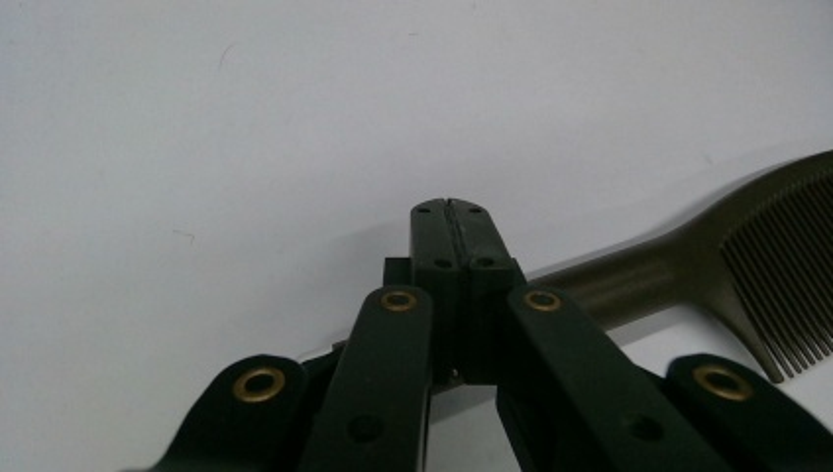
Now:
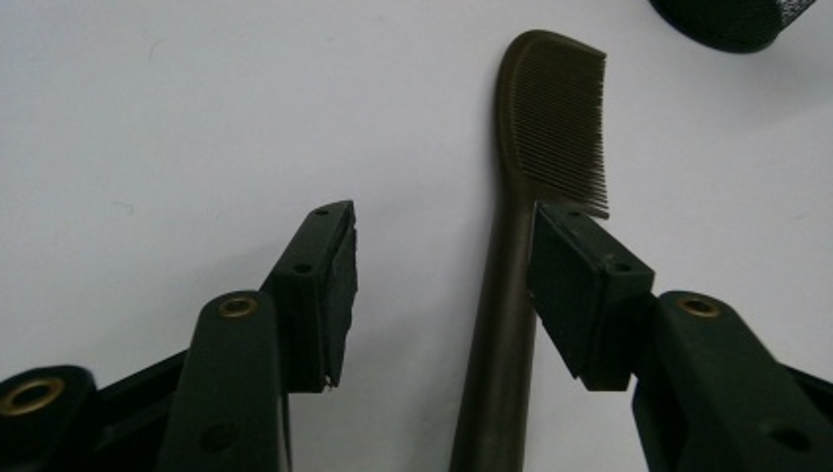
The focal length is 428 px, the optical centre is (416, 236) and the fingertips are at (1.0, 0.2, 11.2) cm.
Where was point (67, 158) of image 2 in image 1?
[134, 180]
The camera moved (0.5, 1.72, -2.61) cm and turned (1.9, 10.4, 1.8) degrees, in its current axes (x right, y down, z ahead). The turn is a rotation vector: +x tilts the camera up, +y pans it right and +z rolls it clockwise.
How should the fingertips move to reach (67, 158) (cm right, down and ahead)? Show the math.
Match in image 1: (134, 180)
Lens distortion: small
With the camera's turn undone = (134, 180) rotated by (-1.9, -10.4, -1.8) degrees = (6, 198)
Shift in x = 6 − 67 = -61 px
Pixels from centre = 6 − 416 = -410 px
Depth = (focal length × move right − pixels from centre × move ahead) / shift = (428 × 0.5 − (-410) × (-2.61)) / (-61) = (214 − 1070.1) / (-61) = -856.1 / (-61) = 14.0 cm
Right of the camera ≈ -11.6 cm
Down from the camera ≈ -2.6 cm
From the fingertips = (right, down, depth) − fingertips = (-11.6, -2.6, 14.0) − (1.0, 0.2, 11.2) = (-12.6, -2.8, 2.8) cm
If I closed now, would that point be between the fingertips? no
